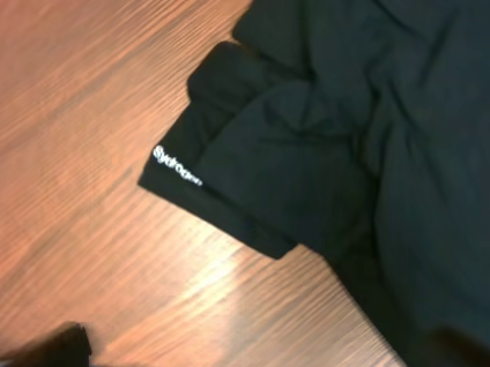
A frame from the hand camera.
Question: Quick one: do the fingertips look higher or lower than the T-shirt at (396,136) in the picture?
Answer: In the picture, the fingertips appear lower than the T-shirt at (396,136).

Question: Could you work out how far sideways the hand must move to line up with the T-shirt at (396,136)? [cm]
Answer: Should be 12.6 cm right.

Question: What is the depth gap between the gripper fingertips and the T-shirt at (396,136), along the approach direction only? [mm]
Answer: I'd say 265 mm.

